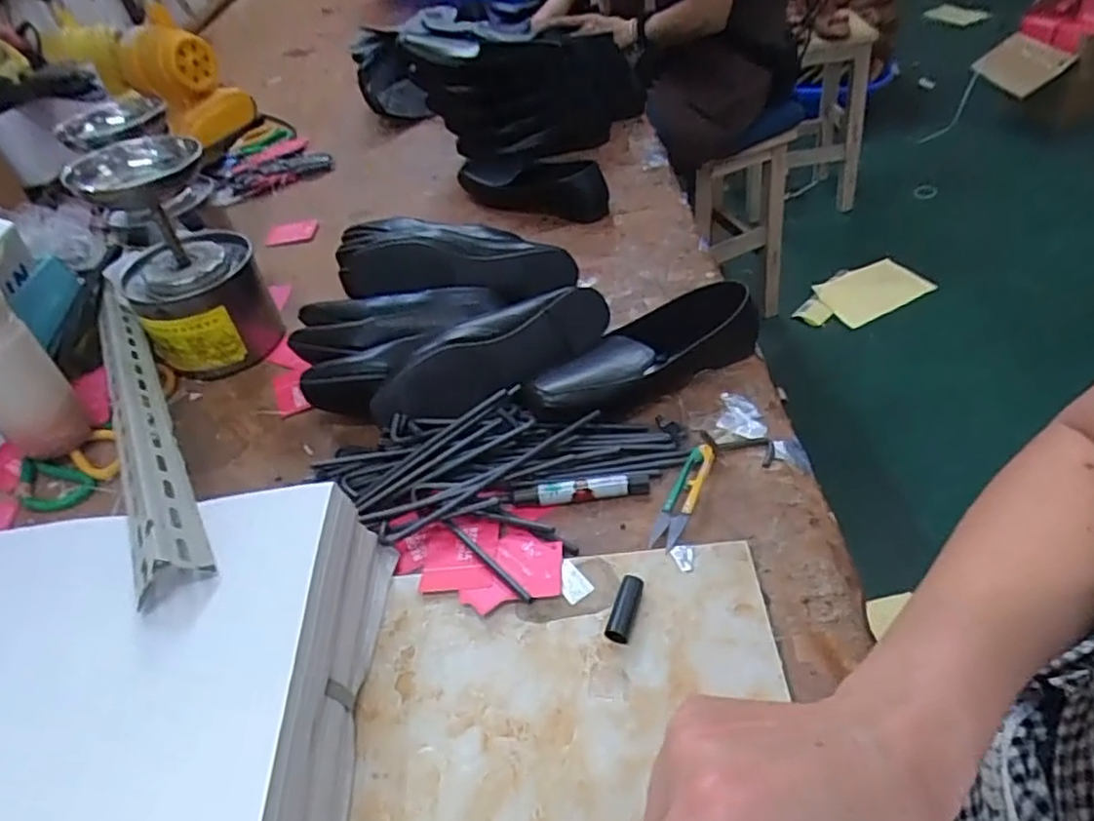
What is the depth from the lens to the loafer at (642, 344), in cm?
61.6
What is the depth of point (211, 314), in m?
0.707
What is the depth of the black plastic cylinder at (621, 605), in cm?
45.6
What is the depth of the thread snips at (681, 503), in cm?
52.1
